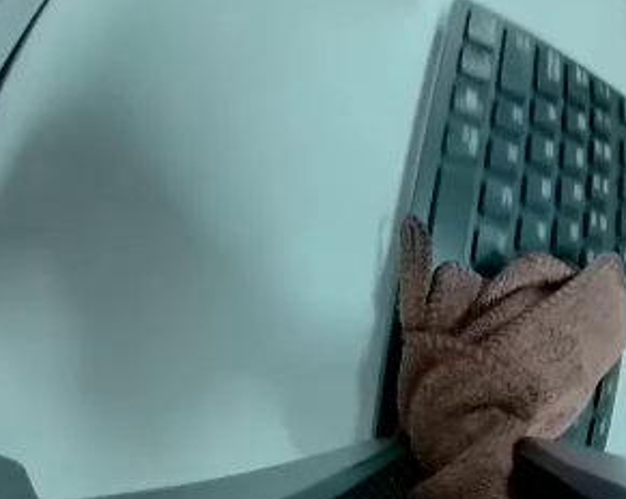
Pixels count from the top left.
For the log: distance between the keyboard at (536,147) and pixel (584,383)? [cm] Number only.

10.1

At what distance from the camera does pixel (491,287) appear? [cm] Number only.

10.3

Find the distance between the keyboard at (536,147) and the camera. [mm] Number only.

112

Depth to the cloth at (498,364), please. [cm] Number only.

8.9

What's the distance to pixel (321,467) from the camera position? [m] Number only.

0.082

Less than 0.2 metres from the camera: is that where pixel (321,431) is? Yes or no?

Yes

